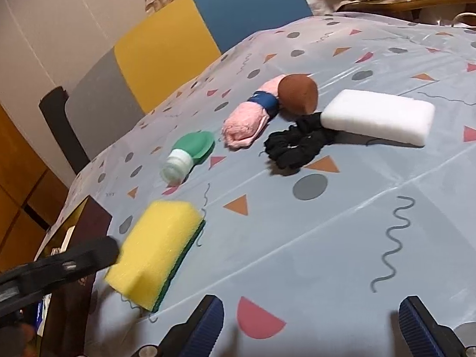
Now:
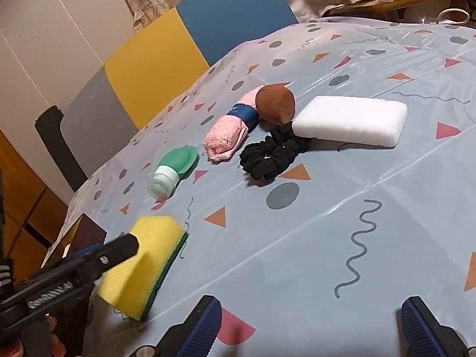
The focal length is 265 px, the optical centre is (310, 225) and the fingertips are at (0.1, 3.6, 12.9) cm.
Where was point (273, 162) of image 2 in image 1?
[300, 152]
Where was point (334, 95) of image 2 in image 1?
[363, 90]
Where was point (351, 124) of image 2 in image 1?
[382, 119]
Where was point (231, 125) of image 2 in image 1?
[252, 112]
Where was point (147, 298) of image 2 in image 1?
[161, 287]
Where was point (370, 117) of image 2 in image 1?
[399, 114]
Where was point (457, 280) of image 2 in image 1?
out of view
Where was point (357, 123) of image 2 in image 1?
[388, 119]
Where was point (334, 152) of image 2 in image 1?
[362, 147]
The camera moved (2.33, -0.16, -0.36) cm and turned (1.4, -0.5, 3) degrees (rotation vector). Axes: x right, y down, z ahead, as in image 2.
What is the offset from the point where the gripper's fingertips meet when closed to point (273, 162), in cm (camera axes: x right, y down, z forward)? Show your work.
Same point in image 1: (300, 152)
Lens distortion: small
With the camera's turn undone = (300, 152) rotated by (-1.4, 0.5, -3) degrees = (299, 159)
Parallax in x = 299 - 273 = 26 px
Pixels from centre = 299 - 310 = -11 px
Depth = (focal length * move right - pixels from centre * move ahead) / parallax = (265 * 2.33 - (-11) * (-0.36)) / 26 = (617.45 - 3.96) / 26 = 613.49 / 26 = 23.6 cm
Right of the camera = (x - centre x) * depth / focal length = (273 - 310) * 23.6 / 265 = -3.3 cm
Down from the camera = (y - centre y) * depth / focal length = (162 - 225) * 23.6 / 265 = -5.6 cm
Offset = (right, down, depth) - fingertips = (-3.3, -5.6, 23.6) - (0.1, 3.6, 12.9) = (-3.4, -9.2, 10.7) cm
Between the fingers? no
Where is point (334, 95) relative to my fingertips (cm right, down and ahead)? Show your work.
Same point in image 1: (363, 90)
Lens distortion: too large to triangulate
Depth: about 30.0 cm
Right of the camera: about 3.1 cm
Down from the camera: about -16.1 cm
Offset = (right, down, depth) - fingertips = (3.1, -16.1, 30.0) - (0.1, 3.6, 12.9) = (3.0, -19.7, 17.1) cm
Between the fingers? no
